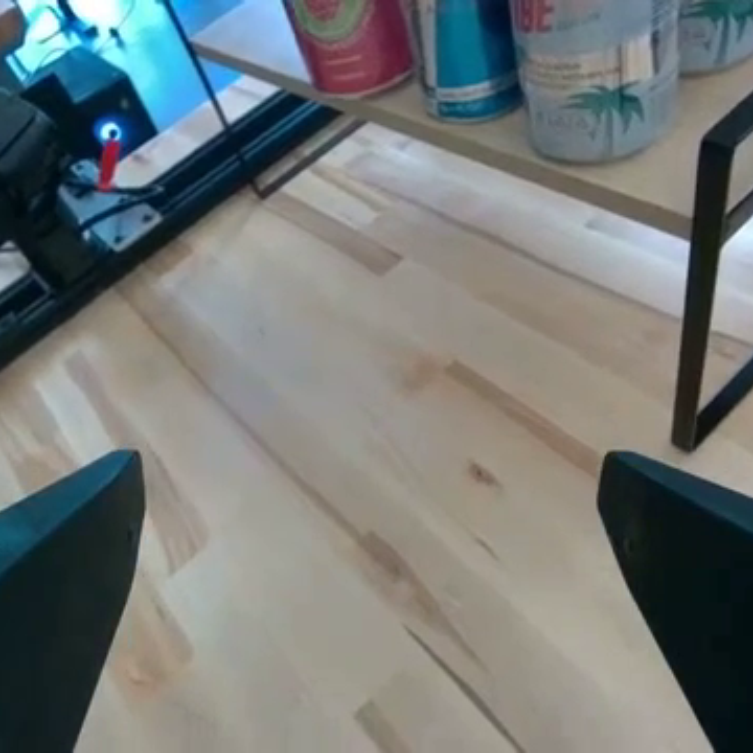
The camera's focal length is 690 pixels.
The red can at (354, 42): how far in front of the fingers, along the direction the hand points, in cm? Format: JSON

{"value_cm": 28.1}

